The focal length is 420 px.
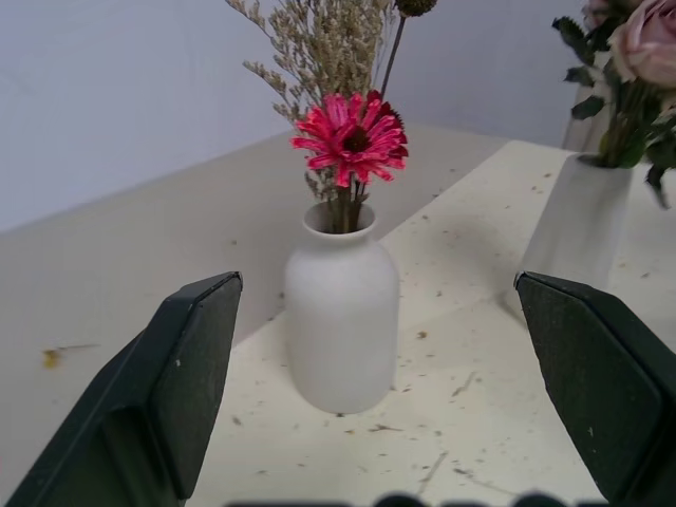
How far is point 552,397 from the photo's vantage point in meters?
0.088

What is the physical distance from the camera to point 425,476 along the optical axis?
0.255m

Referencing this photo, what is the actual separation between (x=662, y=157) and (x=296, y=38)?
0.809 ft

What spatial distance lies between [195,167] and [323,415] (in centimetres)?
53.8

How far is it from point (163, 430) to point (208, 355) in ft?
0.063

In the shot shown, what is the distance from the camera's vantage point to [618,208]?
29.4 cm

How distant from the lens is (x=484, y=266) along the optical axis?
0.435 m

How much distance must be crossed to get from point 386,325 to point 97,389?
22.3 centimetres

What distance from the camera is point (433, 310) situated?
1.256 feet

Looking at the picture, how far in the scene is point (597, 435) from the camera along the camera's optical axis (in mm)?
73

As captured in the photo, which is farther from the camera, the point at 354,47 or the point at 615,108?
the point at 615,108

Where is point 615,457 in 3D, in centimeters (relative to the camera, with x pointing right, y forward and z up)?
(4.6, 6.8, -3.4)

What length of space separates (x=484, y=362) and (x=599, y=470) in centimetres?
26.8

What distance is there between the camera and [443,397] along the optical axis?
304mm

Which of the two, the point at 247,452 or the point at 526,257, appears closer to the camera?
the point at 247,452

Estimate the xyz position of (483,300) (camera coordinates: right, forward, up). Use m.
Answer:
(0.136, 0.391, -0.042)

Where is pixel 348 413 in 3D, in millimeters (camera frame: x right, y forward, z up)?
(7, 296, -113)

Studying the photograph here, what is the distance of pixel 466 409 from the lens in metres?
0.294

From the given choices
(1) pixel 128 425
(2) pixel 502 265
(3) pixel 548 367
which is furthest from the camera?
(2) pixel 502 265

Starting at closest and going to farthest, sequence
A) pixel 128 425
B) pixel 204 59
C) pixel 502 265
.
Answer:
1. pixel 128 425
2. pixel 502 265
3. pixel 204 59

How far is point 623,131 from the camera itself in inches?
10.65

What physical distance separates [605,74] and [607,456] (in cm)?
28.1

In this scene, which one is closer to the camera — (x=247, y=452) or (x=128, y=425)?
(x=128, y=425)
